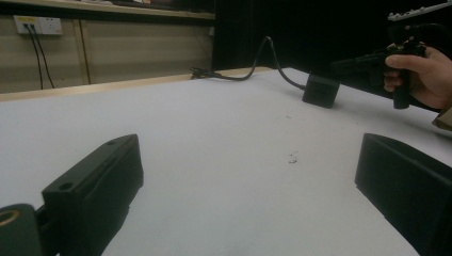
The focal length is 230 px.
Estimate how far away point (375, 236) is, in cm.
19.2
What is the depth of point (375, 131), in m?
0.376
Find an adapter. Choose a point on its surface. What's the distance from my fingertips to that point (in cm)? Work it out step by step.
Where the fingertips would meet: at (245, 143), depth ≈ 11.4 cm
Adapter: at (321, 91), depth ≈ 44.1 cm
Forward = object depth − fingertip depth = 44.1 − 11.4 = 32.7 cm
Right of the fingertips ≈ 17.3 cm
Down from the fingertips ≈ -7.8 cm
Straight-line distance = √(forward² + right² + down²) = √(32.7² + 17.3² + (-7.8)²) = 37.8 cm
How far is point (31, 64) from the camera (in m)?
1.137
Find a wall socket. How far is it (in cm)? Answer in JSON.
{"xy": [36, 26], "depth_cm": 107.6}
